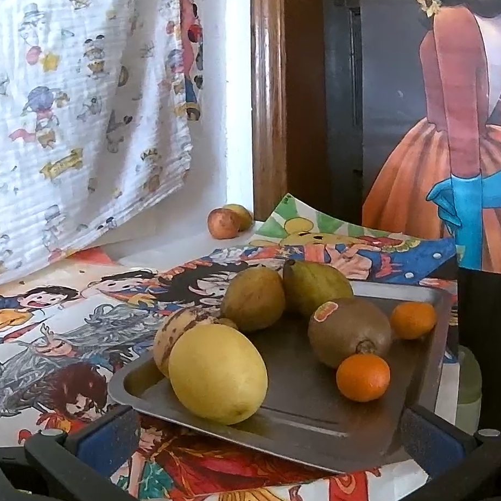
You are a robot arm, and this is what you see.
Cutting a strip off one side of this photo to lose the painted poster but keep the small reddish fruit near (224,222), which side should I cut, left or right?
Answer:
right
To touch the painted poster and then the small reddish fruit near (224,222), should the gripper travel to the left or right?
Answer:
left
